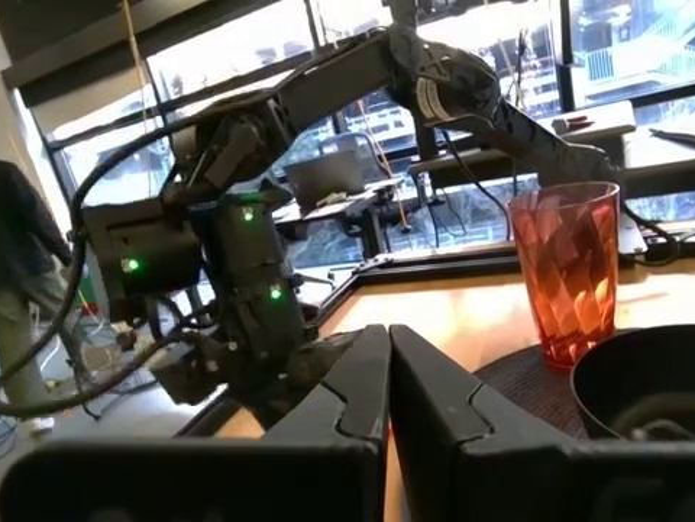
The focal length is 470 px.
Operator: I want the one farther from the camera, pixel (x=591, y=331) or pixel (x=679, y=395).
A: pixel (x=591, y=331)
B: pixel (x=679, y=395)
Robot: A
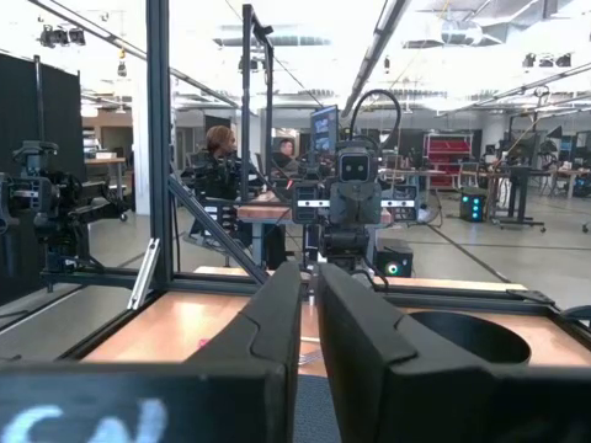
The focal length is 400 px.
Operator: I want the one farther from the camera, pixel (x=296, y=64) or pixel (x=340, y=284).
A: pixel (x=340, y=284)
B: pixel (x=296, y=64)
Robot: B
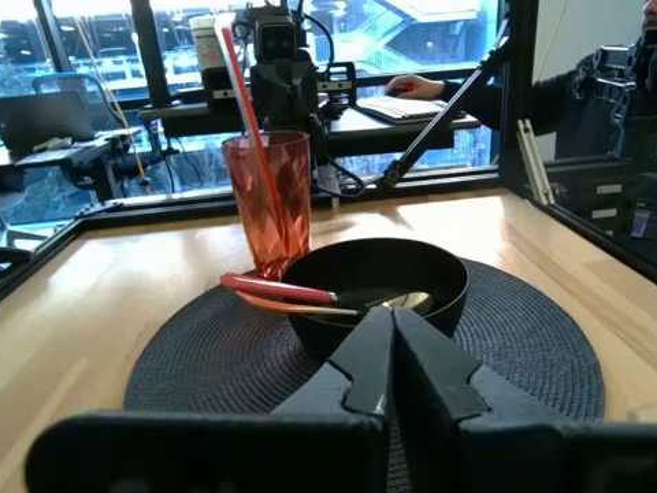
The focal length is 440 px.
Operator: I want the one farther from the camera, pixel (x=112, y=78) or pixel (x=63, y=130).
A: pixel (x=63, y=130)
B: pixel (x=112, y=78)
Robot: B
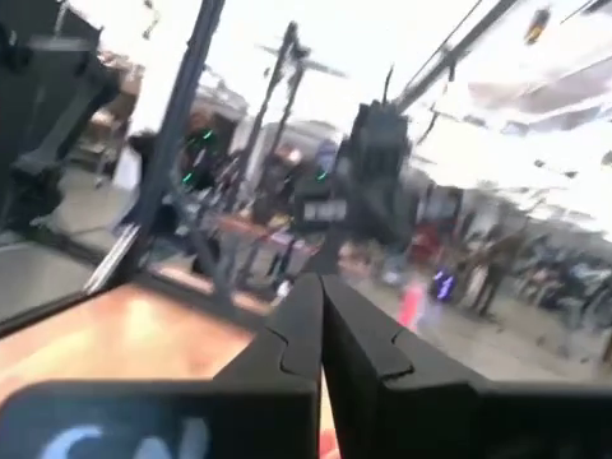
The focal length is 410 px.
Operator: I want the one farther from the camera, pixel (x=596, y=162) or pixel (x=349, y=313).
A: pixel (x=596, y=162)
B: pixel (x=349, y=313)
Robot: A
